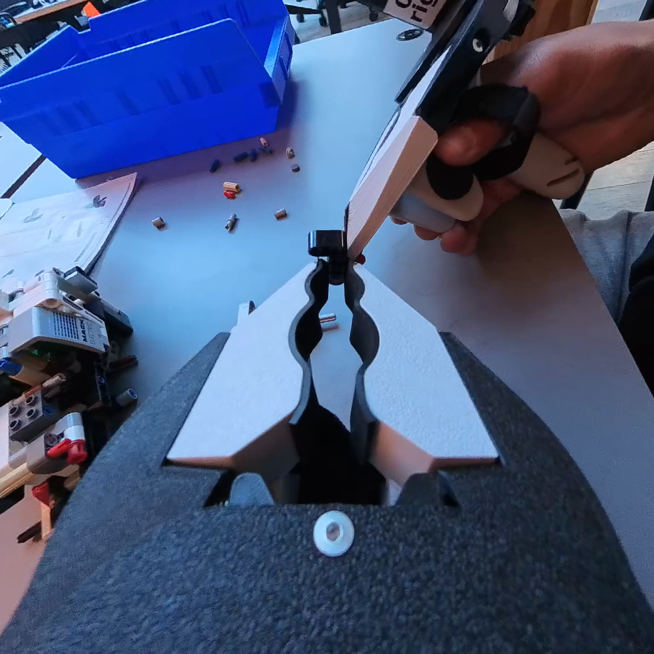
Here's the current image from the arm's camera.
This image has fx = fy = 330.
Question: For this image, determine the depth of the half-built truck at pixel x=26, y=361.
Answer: roughly 17.6cm

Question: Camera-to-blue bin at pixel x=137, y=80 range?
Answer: roughly 29.9cm

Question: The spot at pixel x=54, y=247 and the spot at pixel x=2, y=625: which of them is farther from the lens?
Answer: the spot at pixel x=54, y=247

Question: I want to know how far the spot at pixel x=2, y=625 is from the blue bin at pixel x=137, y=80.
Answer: roughly 39.0cm

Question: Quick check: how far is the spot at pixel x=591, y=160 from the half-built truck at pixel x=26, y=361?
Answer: roughly 32.7cm

